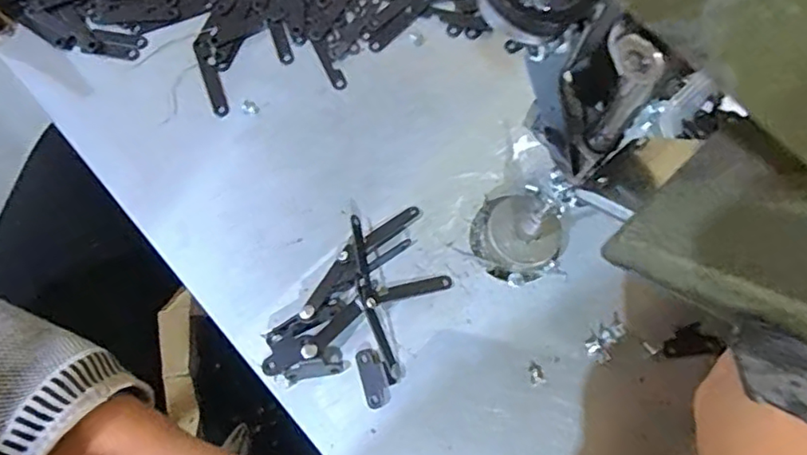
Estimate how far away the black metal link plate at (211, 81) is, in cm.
35.2
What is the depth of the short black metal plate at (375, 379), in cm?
30.0
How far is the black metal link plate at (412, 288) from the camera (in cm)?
31.6
